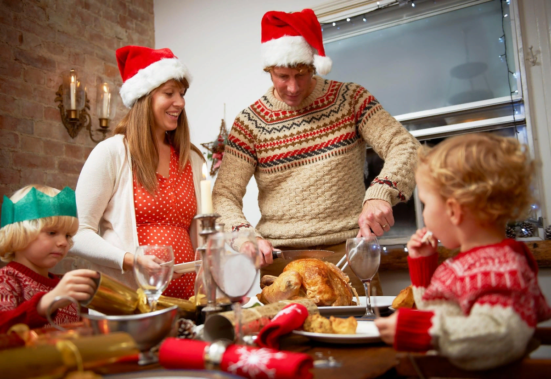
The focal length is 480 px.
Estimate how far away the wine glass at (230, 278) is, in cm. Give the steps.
Opposite edges: (233, 232), (231, 340)
Real size ≈ 19.6 cm
Size in pixels = sqrt((233 - 231)^2 + (340 - 232)^2) = 108 px
Depth = focal length * real size / size in pixels = 480 * 19.6 / 108 = 87.1 cm
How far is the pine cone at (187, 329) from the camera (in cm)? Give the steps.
Opposite edges: (184, 318), (184, 338)
Real size ≈ 4.1 cm
Size in pixels = 338 - 318 = 20 px
Depth = focal length * real size / size in pixels = 480 * 4.1 / 20 = 98.4 cm
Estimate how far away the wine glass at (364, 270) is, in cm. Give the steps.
Opposite edges: (361, 237), (369, 318)
Real size ≈ 20.7 cm
Size in pixels = sqrt((369 - 361)^2 + (318 - 237)^2) = 81 px
Depth = focal length * real size / size in pixels = 480 * 20.7 / 81 = 122.7 cm
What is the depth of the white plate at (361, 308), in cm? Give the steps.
Opposite edges: (318, 310), (395, 296)
Real size ≈ 20.4 cm
Size in pixels = sqrt((395 - 318)^2 + (310 - 296)^2) = 78 px
Depth = focal length * real size / size in pixels = 480 * 20.4 / 78 = 125.5 cm
